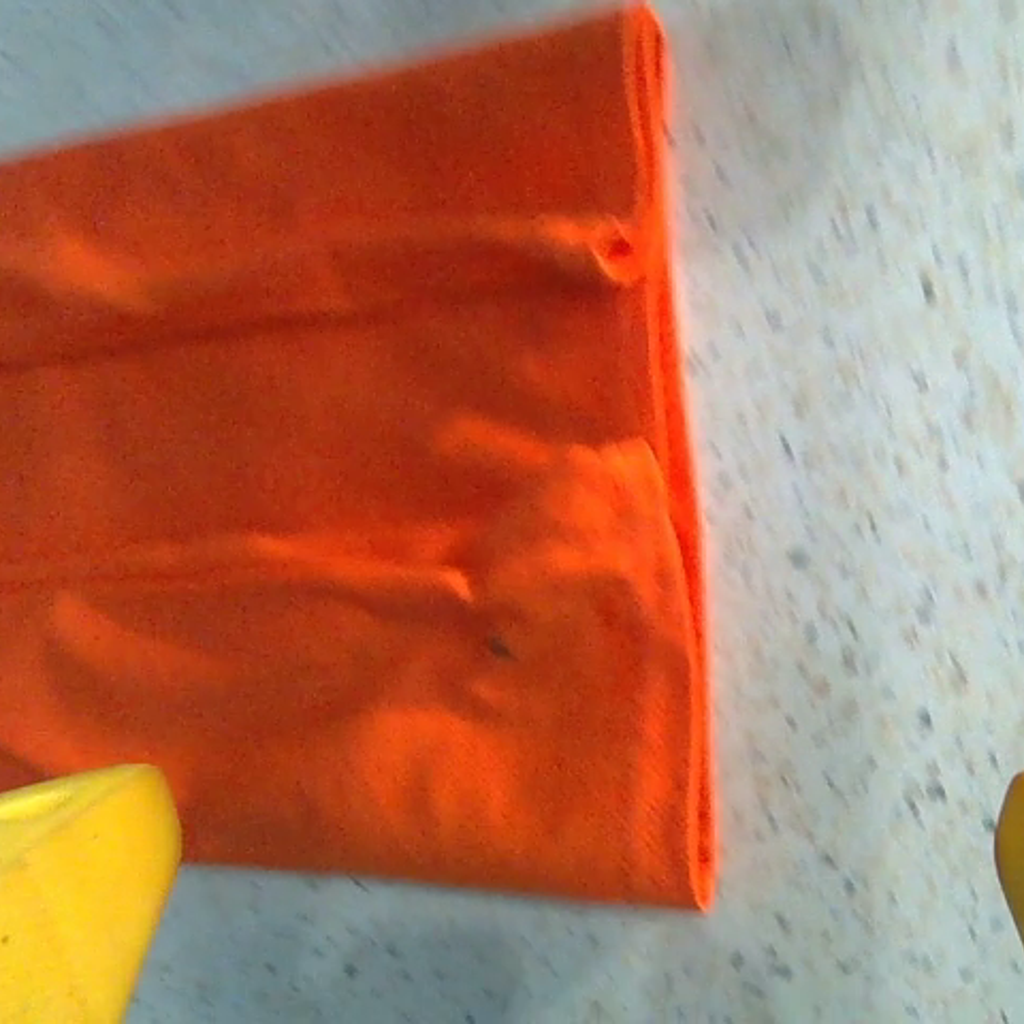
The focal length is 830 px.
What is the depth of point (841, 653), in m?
0.202
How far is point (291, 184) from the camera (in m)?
0.272
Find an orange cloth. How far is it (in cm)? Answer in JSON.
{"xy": [293, 502], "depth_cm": 25.9}
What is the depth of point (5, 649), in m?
0.284
